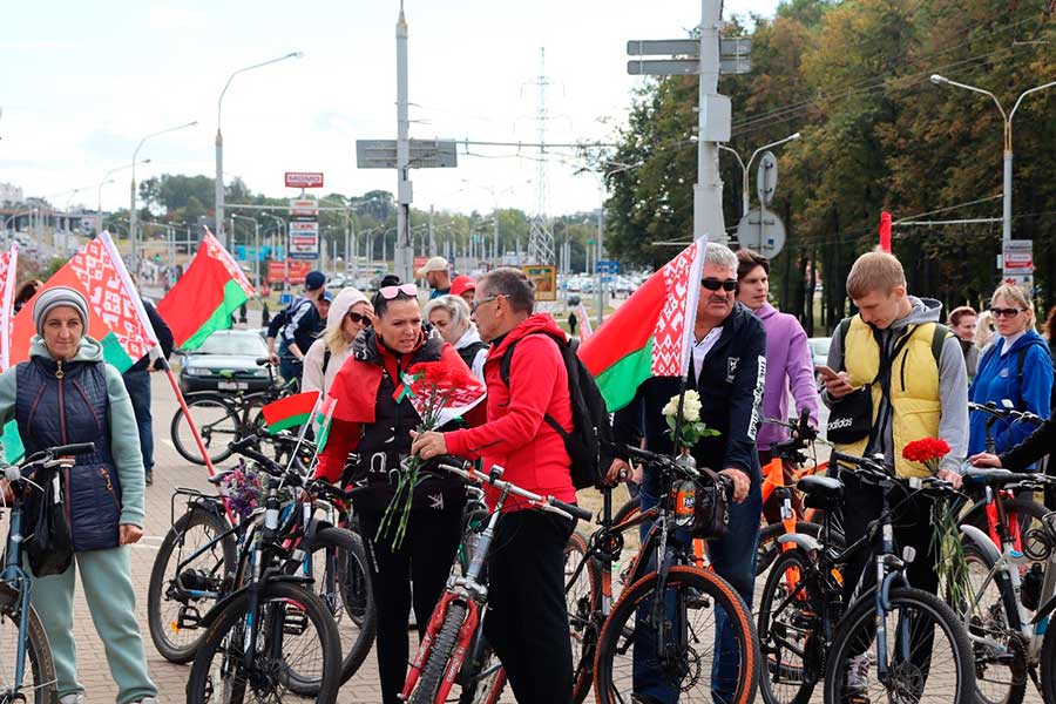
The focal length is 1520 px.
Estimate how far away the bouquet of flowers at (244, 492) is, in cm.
687.9
